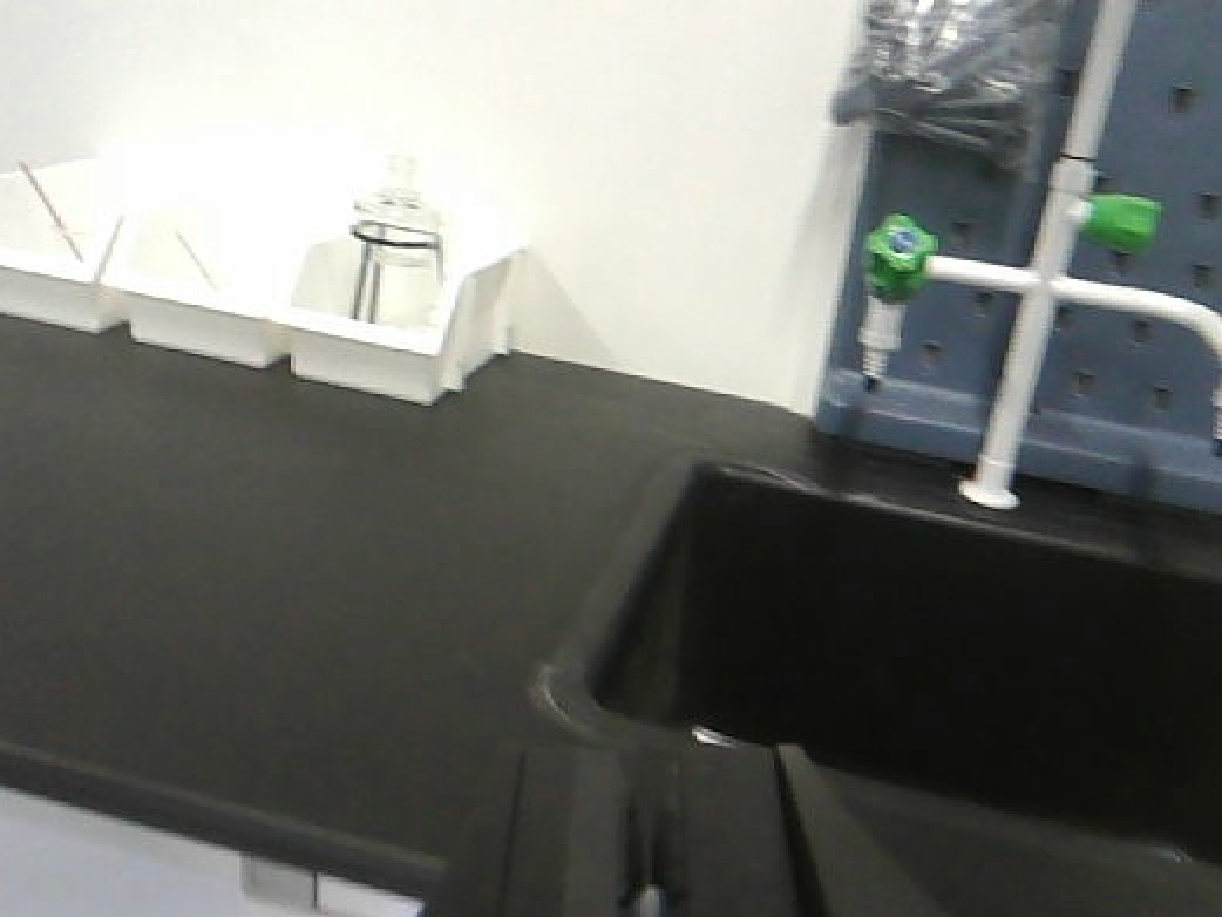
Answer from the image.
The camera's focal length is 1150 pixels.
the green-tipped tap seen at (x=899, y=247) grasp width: 5.0 centimeters.
